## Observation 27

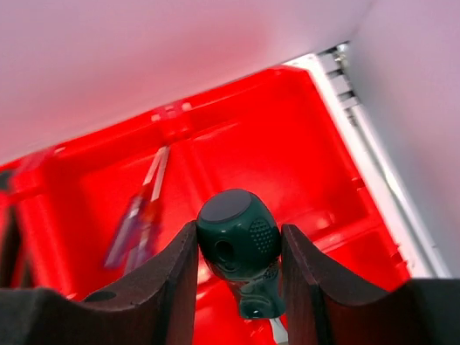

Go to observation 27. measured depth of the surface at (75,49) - 227 millimeters.
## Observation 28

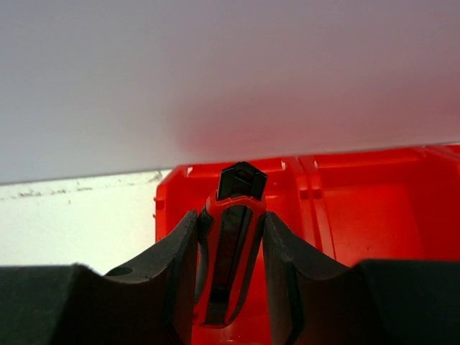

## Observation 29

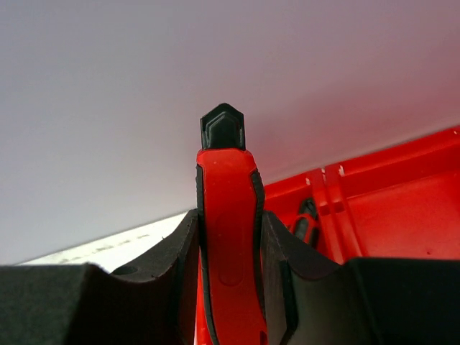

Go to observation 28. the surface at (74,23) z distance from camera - 139 millimeters.
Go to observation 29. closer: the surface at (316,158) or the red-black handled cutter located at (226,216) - The red-black handled cutter located at (226,216).
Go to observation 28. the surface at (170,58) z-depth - 162 millimeters.
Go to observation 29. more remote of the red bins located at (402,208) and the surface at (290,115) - The red bins located at (402,208).
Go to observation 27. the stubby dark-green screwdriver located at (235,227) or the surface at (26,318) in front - The surface at (26,318).
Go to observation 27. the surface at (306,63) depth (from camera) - 377 millimeters.
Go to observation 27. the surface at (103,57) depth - 245 millimeters.
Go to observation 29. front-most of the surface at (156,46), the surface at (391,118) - The surface at (156,46).
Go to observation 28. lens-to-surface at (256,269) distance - 267 millimeters.
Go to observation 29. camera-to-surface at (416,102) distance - 209 millimeters.
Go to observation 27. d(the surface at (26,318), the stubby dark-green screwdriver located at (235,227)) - 99 millimeters.
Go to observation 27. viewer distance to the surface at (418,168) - 342 millimeters.
